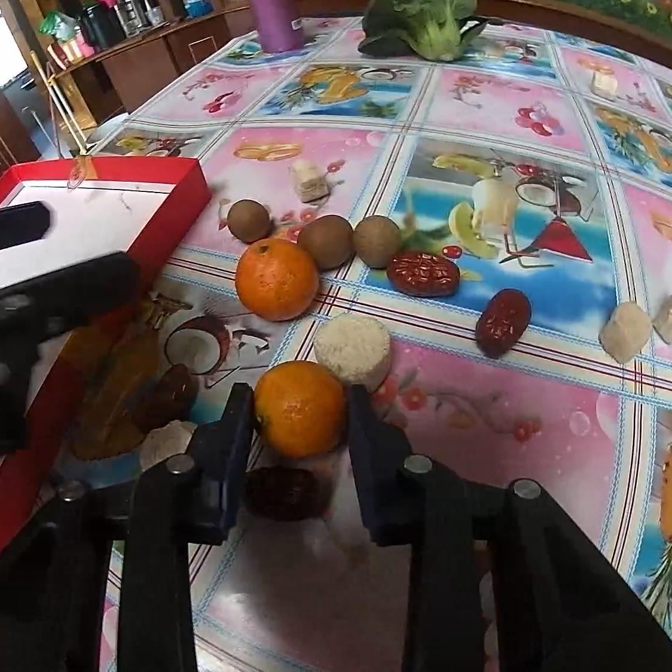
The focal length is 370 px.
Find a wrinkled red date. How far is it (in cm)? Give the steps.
Pixel: (417, 274)
Opposite edges: (419, 296), (426, 252)
Size in pixels = √((426 − 419)² + (296 − 252)²) = 45 px
True size ≈ 1.8 cm
Distance = focal length × true size / size in pixels = 370 × 1.8 / 45 = 14.8 cm
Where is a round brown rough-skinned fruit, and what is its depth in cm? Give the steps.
Pixel: (324, 238)
Opposite edges: (313, 221), (346, 260)
Size in pixels = √((346 − 313)² + (260 − 221)²) = 51 px
True size ≈ 2.3 cm
Distance = focal length × true size / size in pixels = 370 × 2.3 / 51 = 16.7 cm
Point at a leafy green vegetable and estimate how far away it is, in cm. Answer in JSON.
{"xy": [430, 20], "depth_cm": 26.4}
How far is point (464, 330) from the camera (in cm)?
13.8
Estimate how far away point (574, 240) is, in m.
0.15
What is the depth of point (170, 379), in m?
0.14
